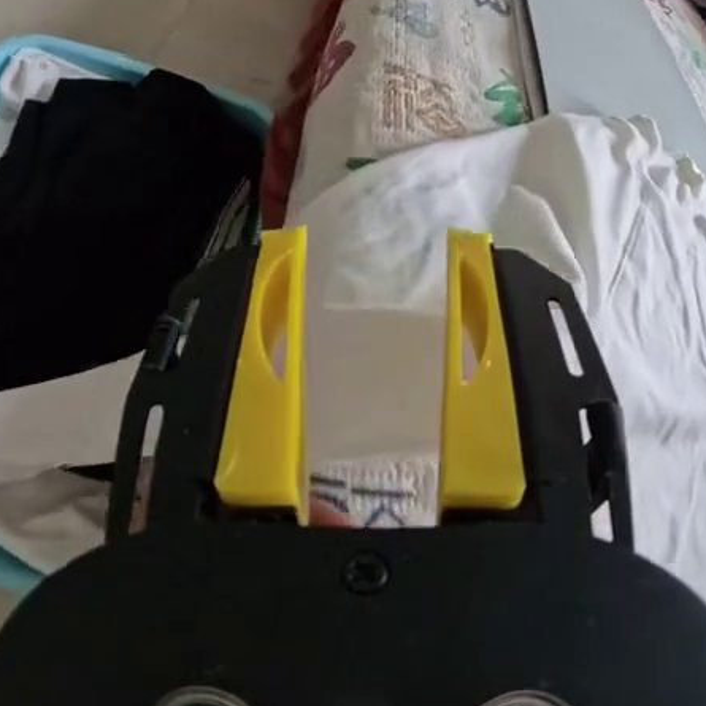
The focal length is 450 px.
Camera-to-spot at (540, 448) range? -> Maybe 7.2 cm.
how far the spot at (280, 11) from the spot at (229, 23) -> Straight line: 14.4 cm.
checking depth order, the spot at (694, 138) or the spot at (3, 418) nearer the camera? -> The spot at (3, 418) is nearer the lens.
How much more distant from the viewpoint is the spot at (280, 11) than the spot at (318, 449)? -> Just about 59.4 cm.
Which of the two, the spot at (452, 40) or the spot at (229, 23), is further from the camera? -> The spot at (229, 23) lies farther out.
